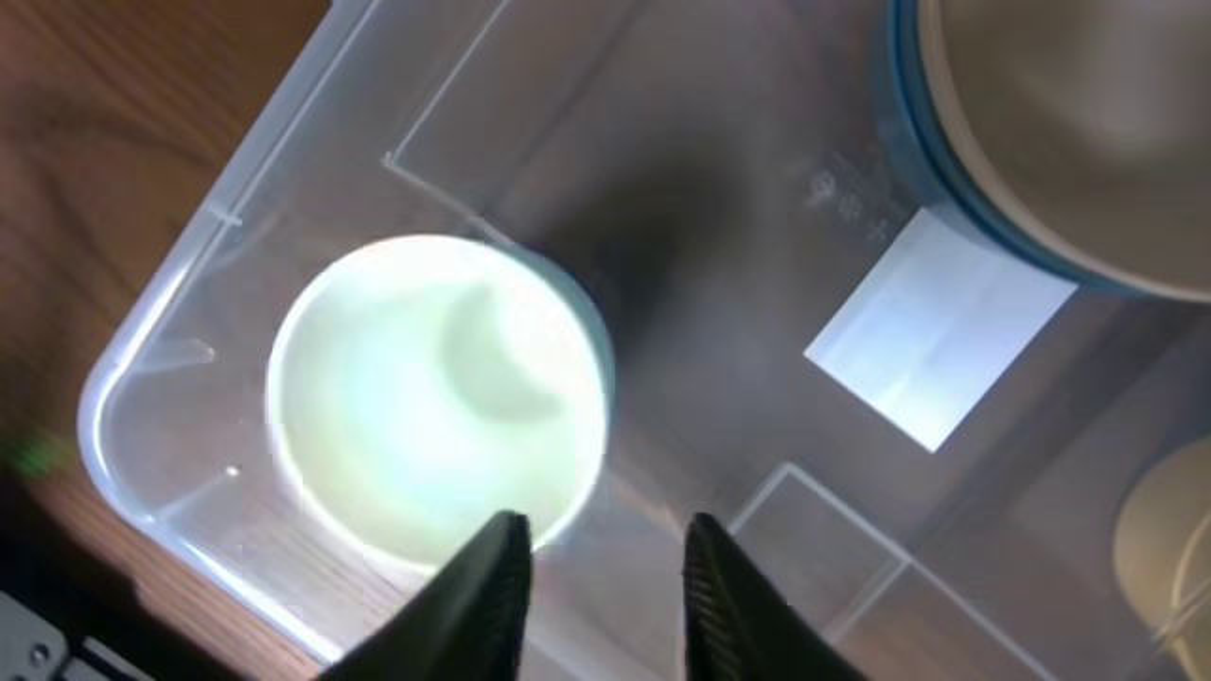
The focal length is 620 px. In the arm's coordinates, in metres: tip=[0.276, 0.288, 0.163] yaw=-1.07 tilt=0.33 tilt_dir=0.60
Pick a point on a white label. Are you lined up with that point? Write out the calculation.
White label: pixel (941, 352)
Spot straight below the gripper: (615, 377)
Gap right in the picture ~ 0.136 m
Gap up in the picture ~ 0.012 m
Picture right, in the arm's axes = (cos(yaw), sin(yaw)) = (cos(-1.07), sin(-1.07)) = (0.480, -0.877)
Picture up, in the arm's axes = (-sin(yaw), cos(yaw)) = (0.877, 0.480)
Move = gap right * picture right + gap up * picture up = 0.136 * (0.480, -0.877) + 0.012 * (0.877, 0.480) = (0.076, -0.114) m
Target = tip + move = (0.276, 0.288) + (0.076, -0.114) = (0.352, 0.174) m
Length of the move = sqrt(0.076**2 + (-0.114)**2) = 0.137 m
Lined up (within 0.02 m)? 0.137 >= 0.02, so no
